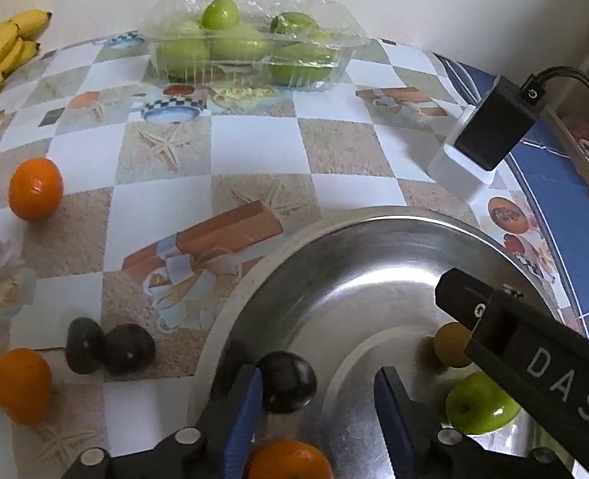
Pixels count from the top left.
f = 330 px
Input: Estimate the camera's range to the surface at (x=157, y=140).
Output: 8.6 inches
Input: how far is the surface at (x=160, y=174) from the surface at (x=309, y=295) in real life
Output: 5.0 inches
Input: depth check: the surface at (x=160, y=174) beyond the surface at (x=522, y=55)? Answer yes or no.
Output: No
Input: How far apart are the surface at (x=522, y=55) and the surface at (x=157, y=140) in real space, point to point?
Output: 21.9 inches
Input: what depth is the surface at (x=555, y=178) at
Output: 12.5 inches
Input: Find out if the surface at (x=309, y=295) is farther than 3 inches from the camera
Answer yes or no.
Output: Yes
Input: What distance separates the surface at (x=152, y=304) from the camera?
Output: 6.4 inches
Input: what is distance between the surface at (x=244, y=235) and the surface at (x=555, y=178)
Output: 15.2 inches
